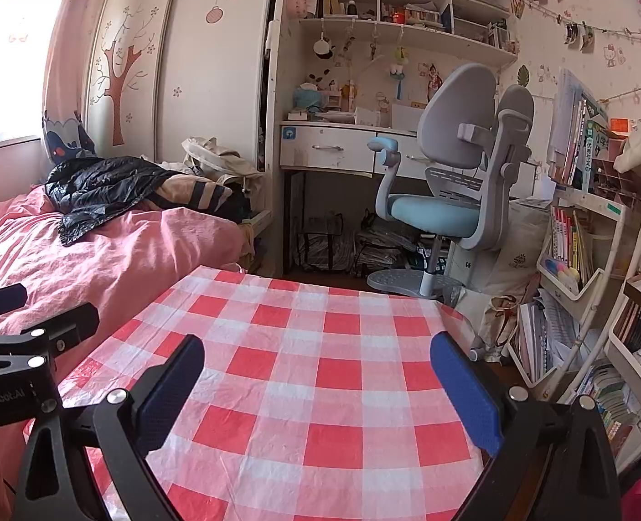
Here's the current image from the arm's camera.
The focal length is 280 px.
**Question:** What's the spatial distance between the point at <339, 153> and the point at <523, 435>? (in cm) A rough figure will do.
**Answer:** The distance of the point at <339, 153> from the point at <523, 435> is about 119 cm.

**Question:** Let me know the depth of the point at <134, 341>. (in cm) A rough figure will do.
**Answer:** In camera coordinates, the point at <134, 341> has a depth of 33 cm.

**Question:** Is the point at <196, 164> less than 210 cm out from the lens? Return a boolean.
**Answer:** true

